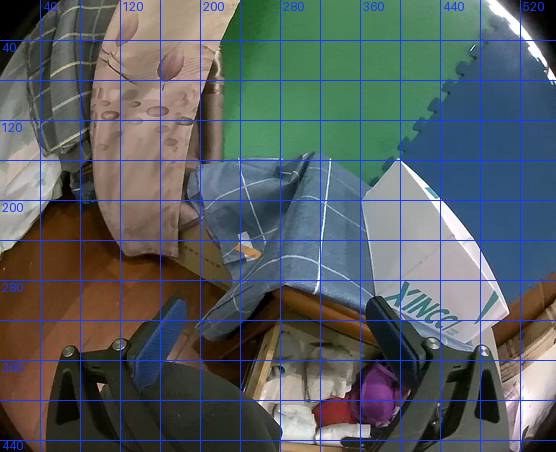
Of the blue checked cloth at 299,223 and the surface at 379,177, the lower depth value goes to the blue checked cloth at 299,223.
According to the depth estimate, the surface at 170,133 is 0.417 metres from the camera.
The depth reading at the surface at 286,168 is 0.503 metres.
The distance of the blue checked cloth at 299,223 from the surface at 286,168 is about 0.291 metres.
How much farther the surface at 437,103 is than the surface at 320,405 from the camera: 0.059 metres.
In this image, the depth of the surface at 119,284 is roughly 0.519 metres.
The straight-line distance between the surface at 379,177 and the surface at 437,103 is 0.282 metres.
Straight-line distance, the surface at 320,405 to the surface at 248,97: 0.754 metres.
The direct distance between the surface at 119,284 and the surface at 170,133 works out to 0.469 metres.
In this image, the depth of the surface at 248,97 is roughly 0.516 metres.
